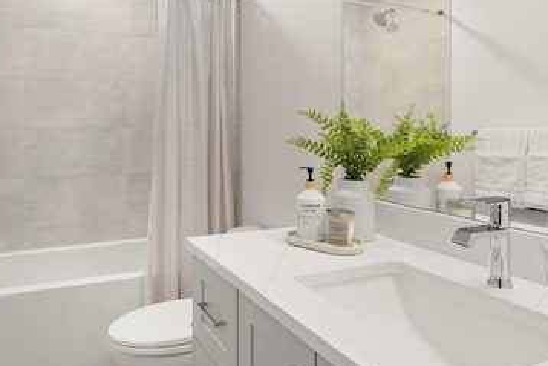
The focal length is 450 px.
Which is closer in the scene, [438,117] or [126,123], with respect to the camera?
[438,117]

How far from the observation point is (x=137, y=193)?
3037 millimetres

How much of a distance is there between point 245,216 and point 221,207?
0.15 meters

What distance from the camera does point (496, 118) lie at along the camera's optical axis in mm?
1198

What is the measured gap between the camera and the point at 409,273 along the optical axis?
118 centimetres

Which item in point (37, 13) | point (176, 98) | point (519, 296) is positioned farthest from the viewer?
point (37, 13)

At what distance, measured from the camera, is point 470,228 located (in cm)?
97

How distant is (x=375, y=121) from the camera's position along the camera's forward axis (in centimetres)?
155

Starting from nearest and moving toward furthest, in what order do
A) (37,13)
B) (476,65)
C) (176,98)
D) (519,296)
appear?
(519,296), (476,65), (176,98), (37,13)

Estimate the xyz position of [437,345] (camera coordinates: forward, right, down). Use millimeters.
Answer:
(1077, 347, 344)

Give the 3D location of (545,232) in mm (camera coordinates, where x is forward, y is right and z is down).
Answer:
(1090, 596, 100)

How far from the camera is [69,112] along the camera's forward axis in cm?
276

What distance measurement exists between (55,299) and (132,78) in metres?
1.49

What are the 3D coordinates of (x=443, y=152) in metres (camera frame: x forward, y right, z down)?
(1.31, 0.46, -0.09)

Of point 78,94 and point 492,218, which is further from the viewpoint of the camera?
point 78,94

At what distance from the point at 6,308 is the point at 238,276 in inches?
58.6

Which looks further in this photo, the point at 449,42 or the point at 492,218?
the point at 449,42

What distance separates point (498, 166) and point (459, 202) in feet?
0.48

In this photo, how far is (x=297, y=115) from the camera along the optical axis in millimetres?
1933

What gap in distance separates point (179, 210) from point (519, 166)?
1.53 metres

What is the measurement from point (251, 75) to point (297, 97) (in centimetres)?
46

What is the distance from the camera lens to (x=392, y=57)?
148 cm

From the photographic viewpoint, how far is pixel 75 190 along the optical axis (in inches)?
112
